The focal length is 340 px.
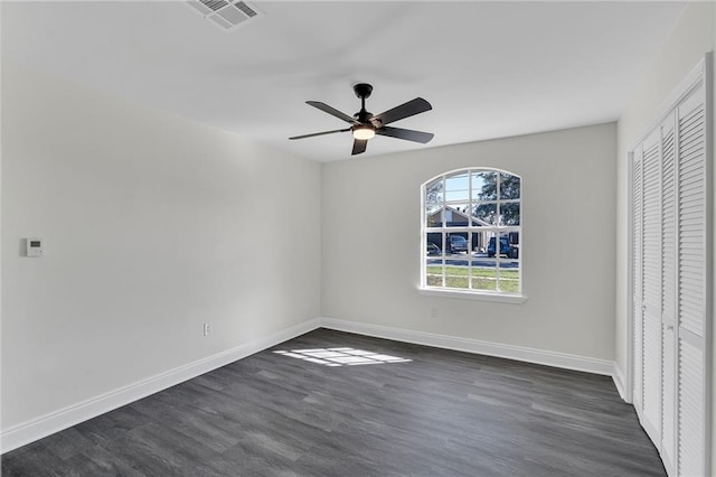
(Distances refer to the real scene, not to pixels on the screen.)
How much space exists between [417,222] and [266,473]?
329cm

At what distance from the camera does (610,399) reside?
293 cm

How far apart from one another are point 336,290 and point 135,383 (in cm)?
280

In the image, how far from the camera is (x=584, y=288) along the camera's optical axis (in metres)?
3.56

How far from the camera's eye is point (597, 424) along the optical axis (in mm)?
2529

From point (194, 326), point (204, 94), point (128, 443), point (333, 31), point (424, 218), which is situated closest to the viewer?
point (333, 31)

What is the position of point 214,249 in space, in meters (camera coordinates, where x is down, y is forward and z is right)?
(0.12, 3.64, -1.56)

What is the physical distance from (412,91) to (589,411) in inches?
116

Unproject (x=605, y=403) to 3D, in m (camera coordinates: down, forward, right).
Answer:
(1.40, 2.85, 2.10)

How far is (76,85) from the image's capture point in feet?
8.44

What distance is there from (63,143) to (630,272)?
179 inches

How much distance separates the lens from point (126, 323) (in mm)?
2891

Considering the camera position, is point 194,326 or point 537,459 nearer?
point 537,459

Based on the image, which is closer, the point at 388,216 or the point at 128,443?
the point at 128,443

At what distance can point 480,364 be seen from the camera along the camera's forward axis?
12.3 feet

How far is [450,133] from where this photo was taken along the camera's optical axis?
3781 mm

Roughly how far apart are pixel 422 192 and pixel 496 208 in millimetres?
957

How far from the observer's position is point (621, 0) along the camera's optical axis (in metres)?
1.65

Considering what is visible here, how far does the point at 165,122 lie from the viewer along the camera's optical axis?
3.16m

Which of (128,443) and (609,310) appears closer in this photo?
(128,443)

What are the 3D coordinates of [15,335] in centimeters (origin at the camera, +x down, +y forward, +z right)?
(65, 227, -232)

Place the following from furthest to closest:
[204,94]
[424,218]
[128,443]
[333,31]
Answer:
1. [424,218]
2. [204,94]
3. [128,443]
4. [333,31]

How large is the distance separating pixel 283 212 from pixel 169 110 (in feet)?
6.06
